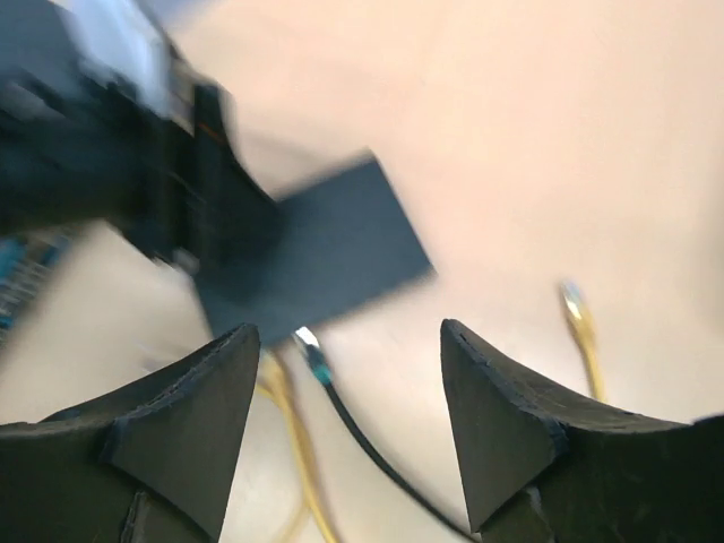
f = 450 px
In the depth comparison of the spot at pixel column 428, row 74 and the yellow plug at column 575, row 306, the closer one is the yellow plug at column 575, row 306.
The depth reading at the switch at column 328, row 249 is 31.2 cm.
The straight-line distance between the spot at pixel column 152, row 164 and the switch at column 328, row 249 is 13.3 cm.
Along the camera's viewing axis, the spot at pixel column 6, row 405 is 32.1 cm out.
